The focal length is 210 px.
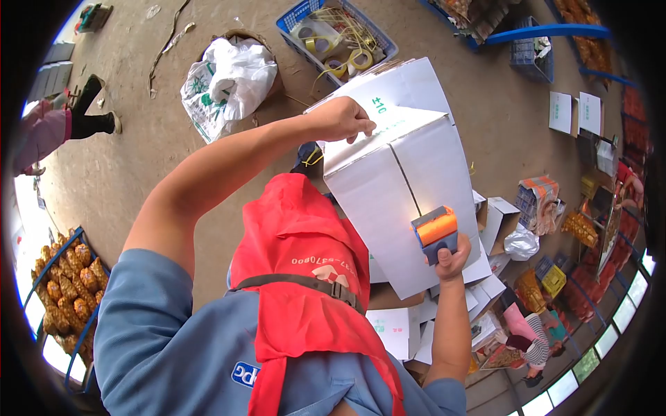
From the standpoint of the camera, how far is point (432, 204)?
37.2 centimetres

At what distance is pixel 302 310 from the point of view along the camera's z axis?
0.221m

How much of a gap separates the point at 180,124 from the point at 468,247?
65.16 inches

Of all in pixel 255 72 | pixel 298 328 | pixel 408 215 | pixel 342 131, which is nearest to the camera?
pixel 298 328

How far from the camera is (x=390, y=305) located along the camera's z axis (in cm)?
106.8

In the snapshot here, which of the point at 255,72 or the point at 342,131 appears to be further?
the point at 255,72

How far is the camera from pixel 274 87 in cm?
105.0

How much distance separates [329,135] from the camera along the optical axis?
308 millimetres

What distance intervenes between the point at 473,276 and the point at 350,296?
4.115ft

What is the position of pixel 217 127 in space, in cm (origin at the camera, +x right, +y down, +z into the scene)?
(-58.9, -40.2, 89.4)

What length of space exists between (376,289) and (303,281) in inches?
33.97

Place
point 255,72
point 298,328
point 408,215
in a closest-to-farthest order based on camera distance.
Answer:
point 298,328, point 408,215, point 255,72

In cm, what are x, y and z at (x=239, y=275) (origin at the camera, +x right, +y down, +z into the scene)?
(-20.3, 14.2, 40.6)

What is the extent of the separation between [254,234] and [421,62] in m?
0.676

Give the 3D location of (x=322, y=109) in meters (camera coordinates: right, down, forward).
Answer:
(-0.021, -0.153, 0.303)

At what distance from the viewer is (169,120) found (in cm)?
102.5

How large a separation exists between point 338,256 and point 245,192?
1.142 metres

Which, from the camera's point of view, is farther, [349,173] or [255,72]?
[255,72]

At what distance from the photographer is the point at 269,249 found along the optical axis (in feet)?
1.360

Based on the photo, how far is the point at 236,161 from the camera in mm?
258

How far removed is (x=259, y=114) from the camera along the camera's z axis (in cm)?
114.6

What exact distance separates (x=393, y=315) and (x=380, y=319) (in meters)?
0.082

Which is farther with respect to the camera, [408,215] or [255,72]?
[255,72]
